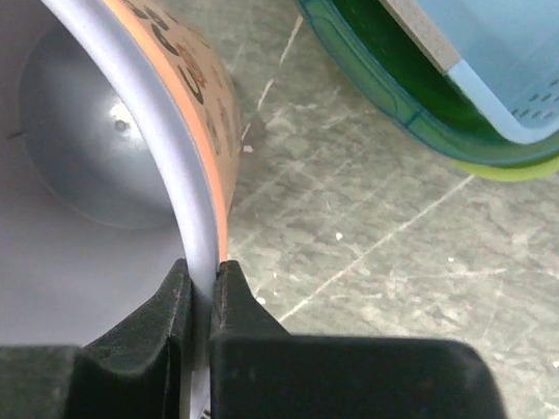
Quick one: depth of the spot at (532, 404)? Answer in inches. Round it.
The camera is 17 in from the spot at (532, 404).
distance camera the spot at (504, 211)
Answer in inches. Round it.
16 in from the camera.
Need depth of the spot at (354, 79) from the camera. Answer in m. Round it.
0.31 m from the camera.
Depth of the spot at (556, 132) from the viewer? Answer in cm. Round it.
Looks like 30 cm.
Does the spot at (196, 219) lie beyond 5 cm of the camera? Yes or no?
yes
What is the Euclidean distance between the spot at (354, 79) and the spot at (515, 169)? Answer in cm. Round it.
That's roughly 12 cm.
